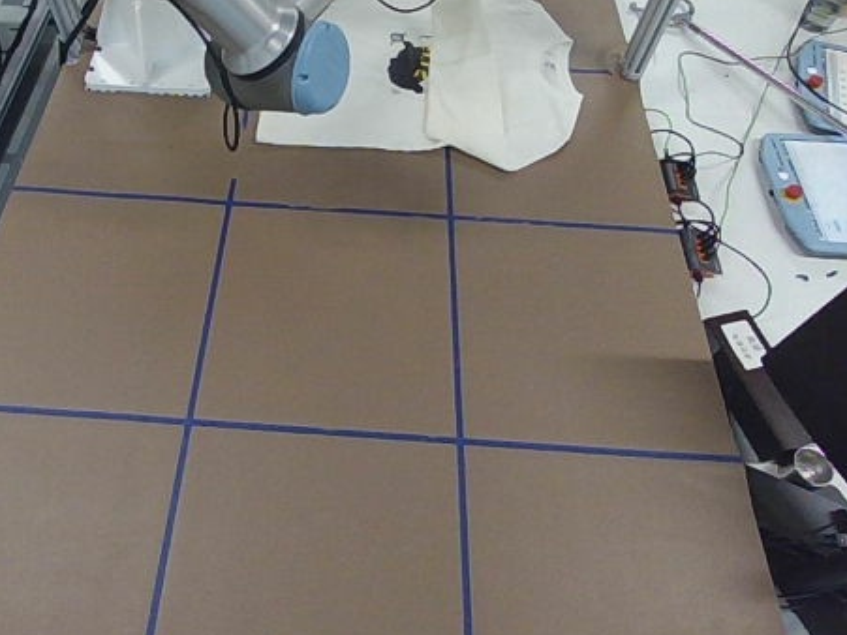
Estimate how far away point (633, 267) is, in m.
1.185
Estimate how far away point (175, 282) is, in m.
1.163
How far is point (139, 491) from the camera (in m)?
0.971
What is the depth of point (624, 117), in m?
1.390
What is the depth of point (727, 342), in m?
1.143
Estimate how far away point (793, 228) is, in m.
1.327
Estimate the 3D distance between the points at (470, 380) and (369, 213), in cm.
34.9
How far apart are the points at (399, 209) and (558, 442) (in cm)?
47.1
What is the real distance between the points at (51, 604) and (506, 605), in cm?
58.4
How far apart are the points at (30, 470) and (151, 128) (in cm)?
66.3
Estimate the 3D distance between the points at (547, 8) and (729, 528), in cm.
111.5
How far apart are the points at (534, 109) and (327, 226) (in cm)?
50.6
